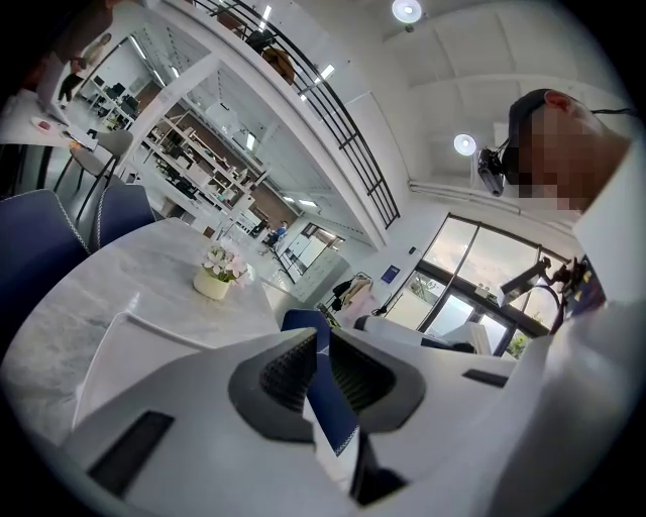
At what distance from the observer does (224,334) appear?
1.227 ft

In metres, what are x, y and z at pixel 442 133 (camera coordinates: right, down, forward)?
(3.111, -3.116, 2.698)

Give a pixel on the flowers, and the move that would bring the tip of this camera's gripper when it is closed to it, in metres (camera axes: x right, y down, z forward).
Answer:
[223,268], offset (-0.315, -0.010, 0.317)

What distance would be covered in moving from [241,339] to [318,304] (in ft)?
12.208

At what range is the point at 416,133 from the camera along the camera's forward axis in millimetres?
3117

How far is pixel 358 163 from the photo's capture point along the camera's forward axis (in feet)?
9.931

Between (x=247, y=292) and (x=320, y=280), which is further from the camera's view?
(x=320, y=280)

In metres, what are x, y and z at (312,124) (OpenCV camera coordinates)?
(-0.157, -2.092, 2.027)

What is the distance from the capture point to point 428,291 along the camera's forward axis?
115.40 inches

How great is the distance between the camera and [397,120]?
2.887 metres

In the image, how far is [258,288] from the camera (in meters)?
0.830

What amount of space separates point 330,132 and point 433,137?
9.921ft

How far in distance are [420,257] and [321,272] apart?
8.435 feet

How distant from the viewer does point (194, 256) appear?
1.834ft

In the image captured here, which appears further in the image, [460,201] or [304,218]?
[304,218]

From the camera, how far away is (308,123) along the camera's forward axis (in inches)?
79.04

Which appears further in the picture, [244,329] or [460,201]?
[460,201]

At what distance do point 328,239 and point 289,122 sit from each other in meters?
3.915
